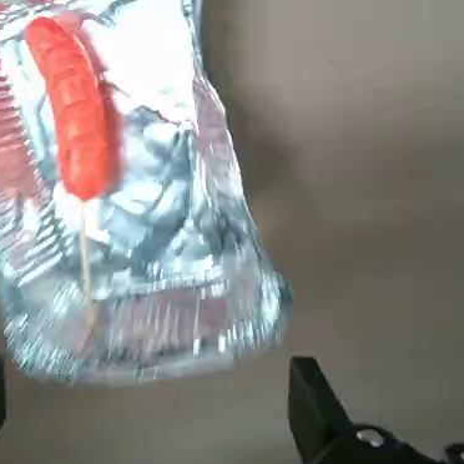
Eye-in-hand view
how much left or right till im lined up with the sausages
Left 4.8 centimeters.
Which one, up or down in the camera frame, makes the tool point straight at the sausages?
Up.
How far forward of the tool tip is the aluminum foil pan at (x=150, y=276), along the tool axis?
12.9 centimeters.
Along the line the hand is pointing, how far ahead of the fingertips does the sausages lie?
11.6 centimeters.
